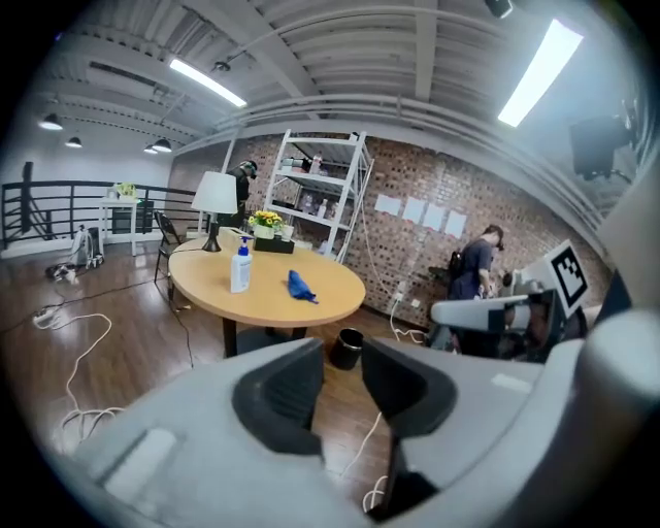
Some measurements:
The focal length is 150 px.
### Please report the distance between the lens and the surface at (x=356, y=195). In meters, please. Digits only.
1.768

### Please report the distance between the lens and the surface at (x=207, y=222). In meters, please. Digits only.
2.497

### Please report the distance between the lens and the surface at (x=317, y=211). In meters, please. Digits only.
1.927

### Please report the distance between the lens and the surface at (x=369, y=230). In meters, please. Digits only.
1.924

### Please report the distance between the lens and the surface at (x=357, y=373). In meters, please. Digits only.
1.002

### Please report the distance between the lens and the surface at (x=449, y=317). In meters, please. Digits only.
0.125

